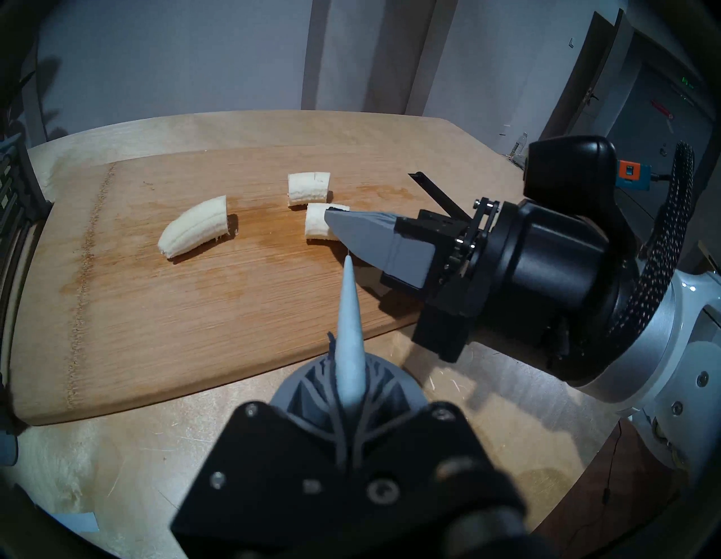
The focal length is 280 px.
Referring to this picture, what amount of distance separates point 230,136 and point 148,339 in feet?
1.03

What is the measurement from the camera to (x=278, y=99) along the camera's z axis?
1247mm

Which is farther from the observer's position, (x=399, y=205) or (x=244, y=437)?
(x=399, y=205)

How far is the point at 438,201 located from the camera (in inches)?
12.57

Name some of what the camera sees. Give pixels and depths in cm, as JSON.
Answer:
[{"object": "short chunk", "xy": [309, 188], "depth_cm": 23.1}, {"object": "cutting board", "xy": [156, 305], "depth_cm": 15.7}]

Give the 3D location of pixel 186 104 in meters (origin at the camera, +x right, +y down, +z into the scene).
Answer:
(-0.791, -0.825, 1.154)

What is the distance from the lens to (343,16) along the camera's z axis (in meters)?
1.20

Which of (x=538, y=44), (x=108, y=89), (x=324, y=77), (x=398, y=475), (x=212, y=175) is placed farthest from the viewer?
(x=538, y=44)

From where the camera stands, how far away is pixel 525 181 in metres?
0.12

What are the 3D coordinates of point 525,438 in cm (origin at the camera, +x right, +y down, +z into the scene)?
(11.6, 10.8, 16.3)

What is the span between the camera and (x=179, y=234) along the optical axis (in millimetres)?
173

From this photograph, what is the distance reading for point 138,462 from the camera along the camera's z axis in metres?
0.12

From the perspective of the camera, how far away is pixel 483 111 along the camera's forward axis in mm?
1801

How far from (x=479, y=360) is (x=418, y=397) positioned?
137 mm

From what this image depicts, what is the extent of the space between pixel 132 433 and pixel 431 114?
6.532ft

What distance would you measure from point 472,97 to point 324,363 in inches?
84.83

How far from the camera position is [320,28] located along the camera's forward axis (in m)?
1.20

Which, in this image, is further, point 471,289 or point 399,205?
point 399,205
